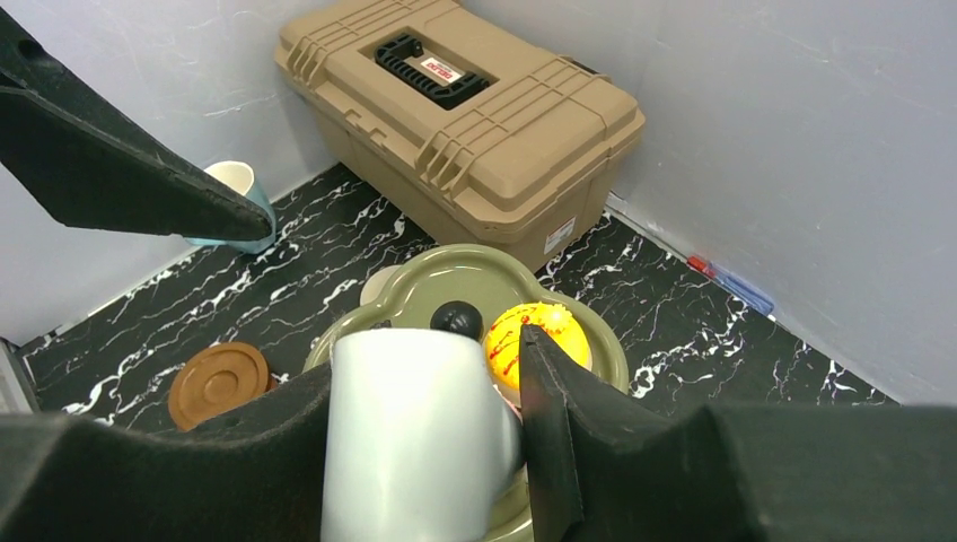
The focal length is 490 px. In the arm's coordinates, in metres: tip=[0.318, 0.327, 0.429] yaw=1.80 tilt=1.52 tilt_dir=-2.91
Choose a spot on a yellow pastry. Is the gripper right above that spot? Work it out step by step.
Yellow pastry: at (503, 356)
Where the gripper would land: below the image
Offset right in the image ≈ 0.017 m
Offset up in the image ≈ 0.060 m
Image right, in the arm's axes = (cos(yaw), sin(yaw)) = (cos(1.80), sin(1.80)) = (-0.227, 0.974)
Image up, in the arm's axes = (-sin(yaw), cos(yaw)) = (-0.974, -0.227)
Move = offset right · image right + offset up · image up = 0.017 · (-0.227, 0.974) + 0.060 · (-0.974, -0.227) = (-0.062, 0.003) m
New position = tip + move = (0.318, 0.327) + (-0.062, 0.003) = (0.256, 0.330) m
Length of the move = √((-0.062)² + 0.003²) = 0.062 m
Lined up (within 0.02 m)? 0.062 ≥ 0.02, so no
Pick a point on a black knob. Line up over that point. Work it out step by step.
Black knob: at (456, 316)
Where the gripper would land: below the image
Offset right in the image ≈ -0.007 m
Offset up in the image ≈ 0.061 m
Image right, in the arm's axes = (cos(yaw), sin(yaw)) = (cos(1.80), sin(1.80)) = (-0.227, 0.974)
Image up, in the arm's axes = (-sin(yaw), cos(yaw)) = (-0.974, -0.227)
Move = offset right · image right + offset up · image up = -0.007 · (-0.227, 0.974) + 0.061 · (-0.974, -0.227) = (-0.058, -0.021) m
New position = tip + move = (0.318, 0.327) + (-0.058, -0.021) = (0.260, 0.306) m
Length of the move = √((-0.058)² + (-0.021)²) = 0.062 m
Already lined up (within 0.02 m)? 0.062 ≥ 0.02, so no
